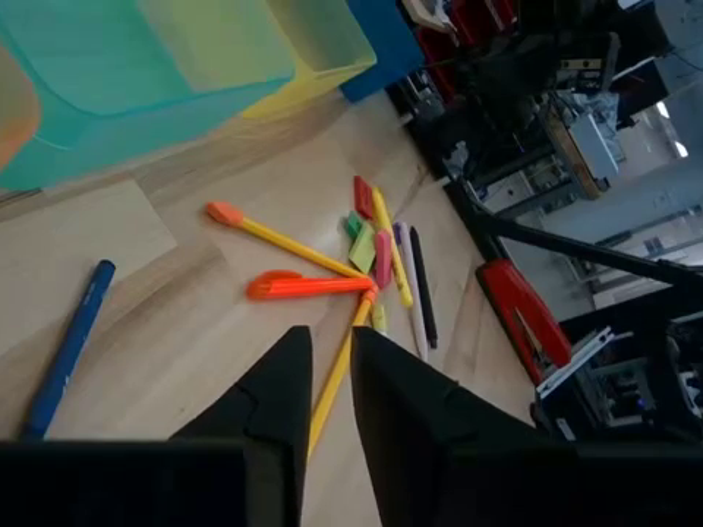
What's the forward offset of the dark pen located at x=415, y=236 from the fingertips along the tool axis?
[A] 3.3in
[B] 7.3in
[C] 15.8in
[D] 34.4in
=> C
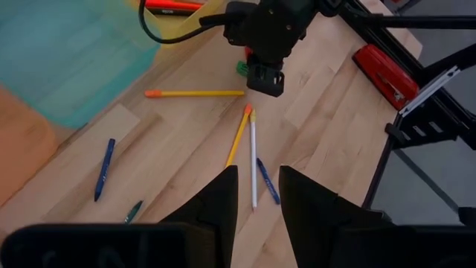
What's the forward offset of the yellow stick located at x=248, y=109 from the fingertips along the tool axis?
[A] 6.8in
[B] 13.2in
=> B
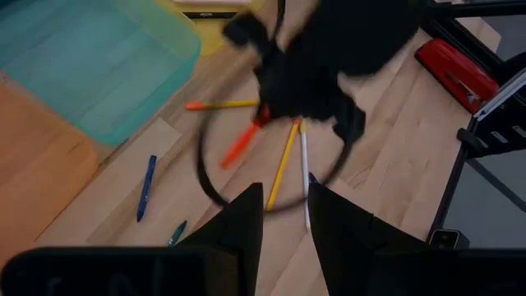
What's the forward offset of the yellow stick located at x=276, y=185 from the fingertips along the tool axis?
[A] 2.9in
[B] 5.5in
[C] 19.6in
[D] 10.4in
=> D
